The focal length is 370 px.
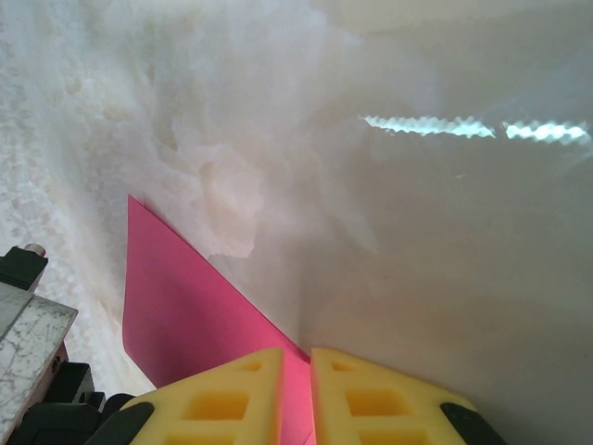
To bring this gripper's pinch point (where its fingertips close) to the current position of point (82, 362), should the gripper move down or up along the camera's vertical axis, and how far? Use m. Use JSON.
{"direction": "down", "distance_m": 0.072}

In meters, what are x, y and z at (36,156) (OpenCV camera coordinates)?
(-0.150, -0.040, 0.207)

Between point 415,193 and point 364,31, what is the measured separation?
2.8 cm

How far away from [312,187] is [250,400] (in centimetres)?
4.2

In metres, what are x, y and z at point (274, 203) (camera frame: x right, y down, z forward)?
(-0.005, -0.005, 0.085)

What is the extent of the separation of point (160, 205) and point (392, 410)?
3.67 inches

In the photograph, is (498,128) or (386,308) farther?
(386,308)

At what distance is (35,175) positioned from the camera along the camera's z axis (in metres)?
0.219

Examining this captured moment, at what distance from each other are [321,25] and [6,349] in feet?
0.265

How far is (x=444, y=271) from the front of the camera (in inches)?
2.42

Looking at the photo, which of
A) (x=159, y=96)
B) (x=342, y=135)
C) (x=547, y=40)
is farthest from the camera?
(x=159, y=96)

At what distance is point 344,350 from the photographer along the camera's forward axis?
0.083 metres

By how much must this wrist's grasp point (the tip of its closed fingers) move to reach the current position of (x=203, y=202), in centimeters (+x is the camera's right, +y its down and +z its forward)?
(-2.7, -4.2, 1.1)

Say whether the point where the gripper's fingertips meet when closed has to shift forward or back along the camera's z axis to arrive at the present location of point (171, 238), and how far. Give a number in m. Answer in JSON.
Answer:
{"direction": "forward", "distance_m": 0.030}

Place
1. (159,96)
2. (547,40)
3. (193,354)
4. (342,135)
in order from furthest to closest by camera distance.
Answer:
1. (193,354)
2. (159,96)
3. (342,135)
4. (547,40)

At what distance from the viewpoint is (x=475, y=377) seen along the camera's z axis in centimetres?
6.3

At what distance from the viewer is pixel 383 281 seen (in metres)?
0.071

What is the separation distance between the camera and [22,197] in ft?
0.857

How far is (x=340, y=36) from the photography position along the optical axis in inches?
2.44

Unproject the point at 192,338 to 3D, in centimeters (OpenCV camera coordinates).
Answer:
(-3.9, 4.2, 13.5)

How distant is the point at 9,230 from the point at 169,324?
29.2 cm

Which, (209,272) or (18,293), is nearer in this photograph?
(18,293)

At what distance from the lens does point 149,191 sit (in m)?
0.125

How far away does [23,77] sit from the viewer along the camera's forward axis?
18.2 cm

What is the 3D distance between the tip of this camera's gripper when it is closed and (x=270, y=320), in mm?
14

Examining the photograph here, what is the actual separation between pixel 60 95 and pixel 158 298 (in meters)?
0.098

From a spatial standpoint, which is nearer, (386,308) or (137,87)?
(386,308)
